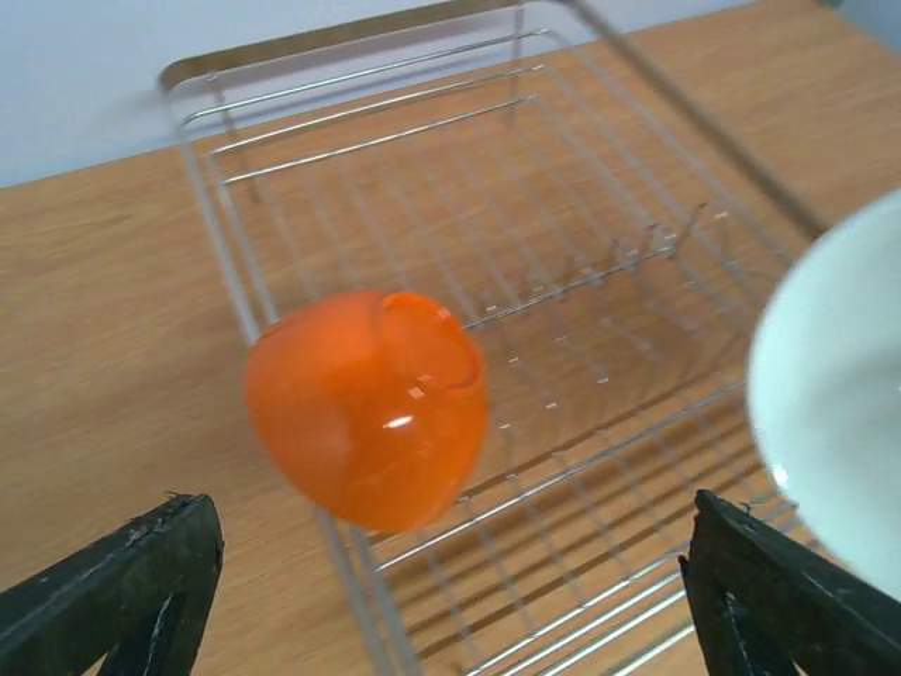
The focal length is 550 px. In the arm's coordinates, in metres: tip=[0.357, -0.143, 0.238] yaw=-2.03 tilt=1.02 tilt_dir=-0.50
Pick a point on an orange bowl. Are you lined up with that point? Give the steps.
Orange bowl: at (368, 404)
Spot straight below the gripper: (423, 633)
Gap right in the picture: about -0.026 m
Gap up in the picture: about 0.065 m
Picture right, in the arm's axes = (cos(yaw), sin(yaw)) = (cos(-2.03), sin(-2.03)) = (-0.443, -0.896)
Picture up, in the arm's axes = (-sin(yaw), cos(yaw)) = (0.896, -0.443)
Move = gap right * picture right + gap up * picture up = -0.026 * (-0.443, -0.896) + 0.065 * (0.896, -0.443) = (0.070, -0.005) m
Target = tip + move = (0.357, -0.143) + (0.070, -0.005) = (0.427, -0.148) m
Length of the move = sqrt(0.070^2 + (-0.005)^2) = 0.070 m
Lined up (within 0.02 m)? 0.070 >= 0.02, so no
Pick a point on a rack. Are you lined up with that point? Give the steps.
Rack: at (527, 176)
Spot straight below the gripper: (423, 633)
Gap right in the picture: about 0.075 m
Gap up in the picture: about 0.342 m
Picture right, in the arm's axes = (cos(yaw), sin(yaw)) = (cos(-2.03), sin(-2.03)) = (-0.443, -0.896)
Picture up, in the arm's axes = (-sin(yaw), cos(yaw)) = (0.896, -0.443)
Move = gap right * picture right + gap up * picture up = 0.075 * (-0.443, -0.896) + 0.342 * (0.896, -0.443) = (0.273, -0.219) m
Target = tip + move = (0.357, -0.143) + (0.273, -0.219) = (0.630, -0.362) m
Length of the move = sqrt(0.273^2 + (-0.219)^2) = 0.350 m
Lined up (within 0.02 m)? 0.350 >= 0.02, so no
